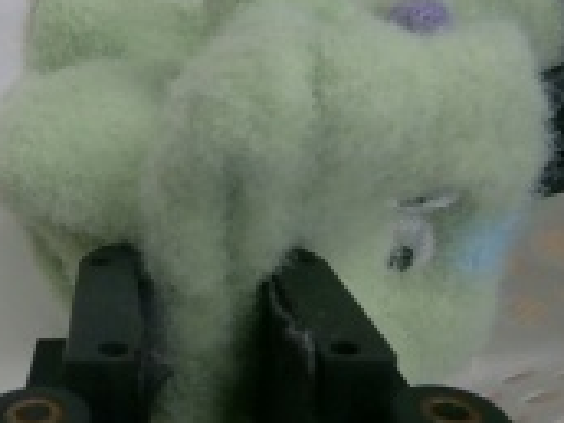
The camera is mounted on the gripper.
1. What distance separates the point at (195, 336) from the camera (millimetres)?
around 94 mm
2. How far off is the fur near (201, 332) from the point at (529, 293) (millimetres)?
around 136 mm
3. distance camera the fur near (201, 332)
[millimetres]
around 94 mm
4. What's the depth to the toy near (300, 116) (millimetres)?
around 85 mm
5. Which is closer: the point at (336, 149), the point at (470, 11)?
the point at (336, 149)
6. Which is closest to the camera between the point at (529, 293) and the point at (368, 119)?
the point at (368, 119)
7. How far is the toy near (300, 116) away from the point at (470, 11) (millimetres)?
around 49 mm
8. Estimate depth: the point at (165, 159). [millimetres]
around 87 mm
